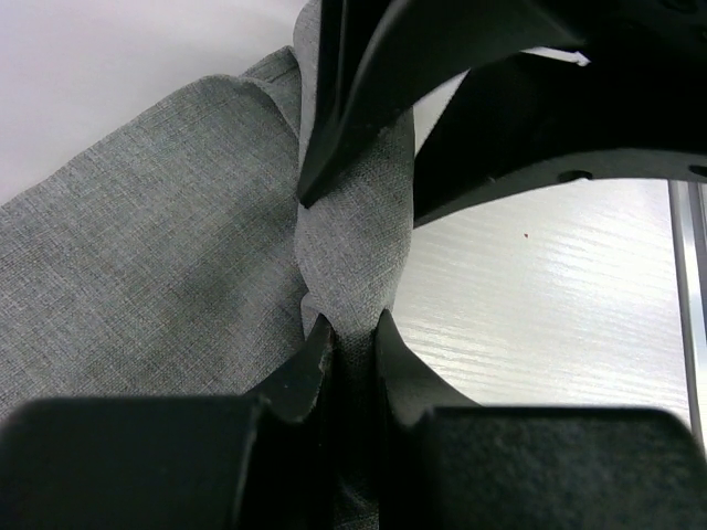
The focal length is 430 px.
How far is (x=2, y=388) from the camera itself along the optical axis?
13.3cm

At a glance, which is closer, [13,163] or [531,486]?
[531,486]

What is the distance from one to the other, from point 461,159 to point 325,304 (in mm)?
63

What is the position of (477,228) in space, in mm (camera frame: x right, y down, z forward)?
(55, -18, 202)

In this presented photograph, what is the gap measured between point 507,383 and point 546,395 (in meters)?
0.019

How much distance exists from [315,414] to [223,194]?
12.3 cm

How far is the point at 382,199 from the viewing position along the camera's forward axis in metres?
0.137

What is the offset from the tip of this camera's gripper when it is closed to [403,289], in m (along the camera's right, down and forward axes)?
(0.020, -0.009, 0.033)

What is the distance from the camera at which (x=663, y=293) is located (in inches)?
8.67

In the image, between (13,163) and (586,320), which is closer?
(13,163)

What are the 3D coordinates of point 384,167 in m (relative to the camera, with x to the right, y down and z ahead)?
(0.008, -0.032, 0.140)

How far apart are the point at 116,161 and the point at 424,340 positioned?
140mm

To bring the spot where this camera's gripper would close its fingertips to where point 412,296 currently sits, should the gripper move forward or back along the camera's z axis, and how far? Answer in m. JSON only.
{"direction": "forward", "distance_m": 0.033}

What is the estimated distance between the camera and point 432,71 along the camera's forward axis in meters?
0.088

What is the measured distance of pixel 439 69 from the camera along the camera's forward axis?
87 mm

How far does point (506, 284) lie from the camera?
0.196 meters

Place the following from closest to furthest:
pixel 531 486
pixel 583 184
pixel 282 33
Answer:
pixel 531 486
pixel 282 33
pixel 583 184

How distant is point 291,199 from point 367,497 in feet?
0.369

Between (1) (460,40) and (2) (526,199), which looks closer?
(1) (460,40)

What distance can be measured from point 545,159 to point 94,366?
15.1 centimetres

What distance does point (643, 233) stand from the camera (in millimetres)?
230

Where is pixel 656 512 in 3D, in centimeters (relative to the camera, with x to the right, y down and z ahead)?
(2.0, 1.7, 2.9)

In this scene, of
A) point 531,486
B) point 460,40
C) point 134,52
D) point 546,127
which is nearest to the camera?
point 531,486

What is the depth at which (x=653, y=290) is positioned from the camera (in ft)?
0.718

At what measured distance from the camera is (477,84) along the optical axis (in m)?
0.137

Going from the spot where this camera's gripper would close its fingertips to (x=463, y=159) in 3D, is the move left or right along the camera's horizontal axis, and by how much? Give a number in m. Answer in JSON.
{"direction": "right", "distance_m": 0.034}

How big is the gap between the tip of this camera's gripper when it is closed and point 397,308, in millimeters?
34
